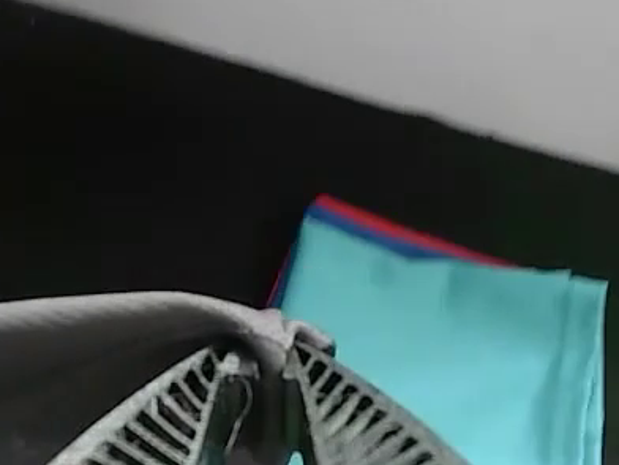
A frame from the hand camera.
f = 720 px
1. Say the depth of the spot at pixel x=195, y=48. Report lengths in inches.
20.3 in
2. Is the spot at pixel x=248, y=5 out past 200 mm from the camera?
yes
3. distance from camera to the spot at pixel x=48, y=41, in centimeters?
48.9 cm
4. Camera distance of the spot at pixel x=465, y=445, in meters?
0.349 m
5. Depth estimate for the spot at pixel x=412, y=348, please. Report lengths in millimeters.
369 mm
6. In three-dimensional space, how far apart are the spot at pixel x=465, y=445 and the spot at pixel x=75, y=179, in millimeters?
271 mm
